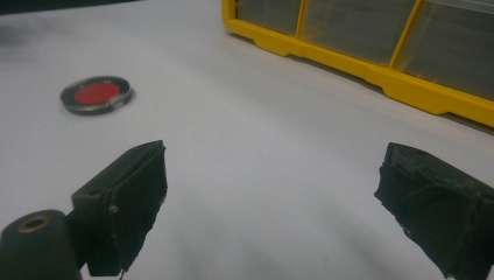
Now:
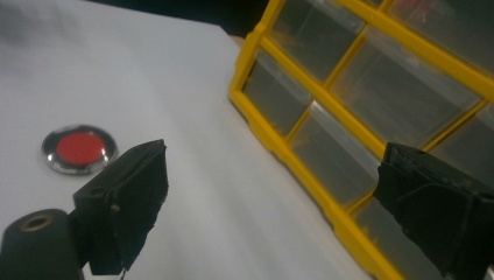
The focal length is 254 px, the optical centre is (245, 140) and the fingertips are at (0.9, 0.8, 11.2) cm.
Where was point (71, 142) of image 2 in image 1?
[86, 90]
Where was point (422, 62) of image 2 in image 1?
out of view
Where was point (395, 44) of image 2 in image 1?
out of view
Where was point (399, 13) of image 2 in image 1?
out of view
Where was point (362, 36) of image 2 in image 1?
out of view
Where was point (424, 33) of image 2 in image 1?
out of view
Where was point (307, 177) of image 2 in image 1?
[333, 57]
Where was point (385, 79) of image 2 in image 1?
out of view
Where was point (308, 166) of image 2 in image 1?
[330, 46]
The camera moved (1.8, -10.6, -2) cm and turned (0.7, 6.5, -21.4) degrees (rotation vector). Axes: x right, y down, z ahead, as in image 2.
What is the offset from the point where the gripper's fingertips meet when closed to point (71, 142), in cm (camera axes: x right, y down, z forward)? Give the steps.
In image 1: (86, 90)
Lens distortion: small
With the camera's turn undone = (86, 90) rotated by (-0.7, -6.5, 21.4) degrees = (76, 25)
Shift in y = 25 - 142 = -117 px
Pixels from centre = 25 - 140 = -115 px
Depth = (focal length * move down - pixels from centre * move ahead) / shift = (254 * (-10.6) - (-115) * (-2)) / (-117) = (-2692.4 - 230) / (-117) = -2922.4 / (-117) = 25.0 cm
Right of the camera ≈ -17.4 cm
Down from the camera ≈ 0.3 cm
From the fingertips = (right, down, depth) - fingertips = (-17.4, 0.3, 25.0) - (0.9, 0.8, 11.2) = (-18.3, -0.5, 13.8) cm
Between the fingers? no
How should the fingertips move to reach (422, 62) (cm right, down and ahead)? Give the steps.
In image 1: out of view, so can't triangulate
Depth by eye ≈ 22.6 cm
Right of the camera ≈ 15.9 cm
Down from the camera ≈ -7.0 cm
From the fingertips = (right, down, depth) - fingertips = (15.9, -7.0, 22.6) - (0.9, 0.8, 11.2) = (15.0, -7.8, 11.4) cm
Between the fingers? no
